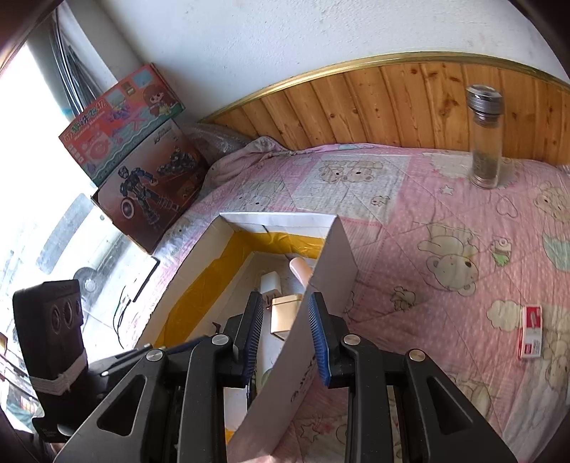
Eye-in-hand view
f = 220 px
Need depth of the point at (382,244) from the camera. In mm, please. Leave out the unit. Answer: 321
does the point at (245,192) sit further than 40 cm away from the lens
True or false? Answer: True
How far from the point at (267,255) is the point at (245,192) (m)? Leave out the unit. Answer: 0.30
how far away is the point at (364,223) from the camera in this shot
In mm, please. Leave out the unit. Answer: 364
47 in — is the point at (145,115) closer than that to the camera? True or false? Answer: True
